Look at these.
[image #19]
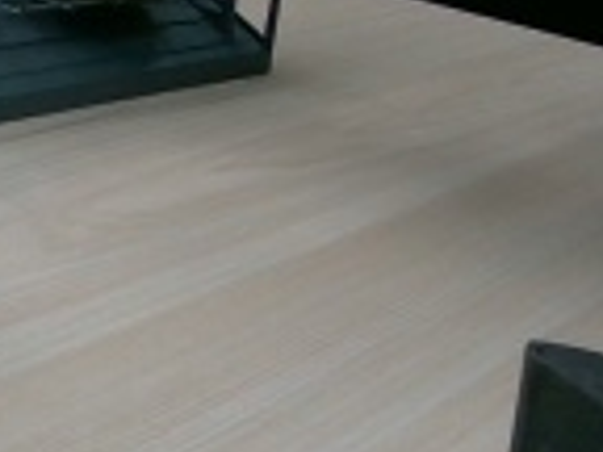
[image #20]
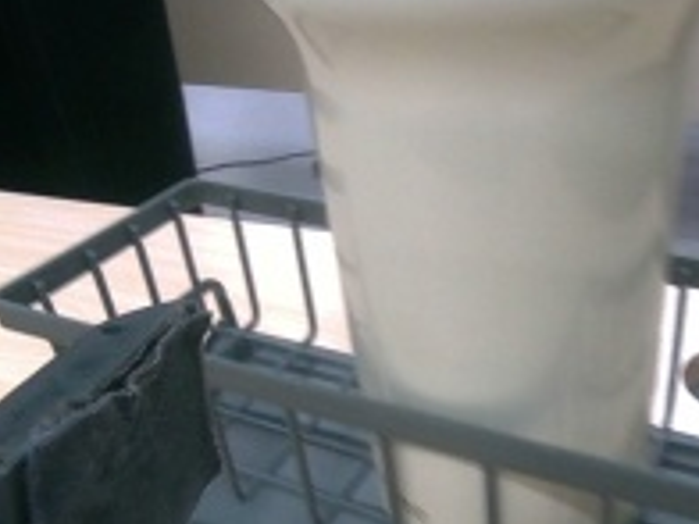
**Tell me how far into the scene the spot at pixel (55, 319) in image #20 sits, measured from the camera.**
About 0.229 meters.

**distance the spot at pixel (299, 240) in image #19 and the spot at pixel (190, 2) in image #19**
Just about 0.242 meters.

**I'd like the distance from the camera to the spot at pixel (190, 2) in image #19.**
Close to 0.541 meters.

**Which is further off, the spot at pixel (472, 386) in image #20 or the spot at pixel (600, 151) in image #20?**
The spot at pixel (472, 386) in image #20 sits farther back.

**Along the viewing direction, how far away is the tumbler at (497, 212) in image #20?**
About 0.143 meters from the camera.

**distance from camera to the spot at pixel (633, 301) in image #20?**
Maybe 0.158 meters.

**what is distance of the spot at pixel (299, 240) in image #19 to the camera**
Roughly 0.351 meters.

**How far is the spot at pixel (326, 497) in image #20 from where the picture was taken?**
I'd estimate 0.259 meters.

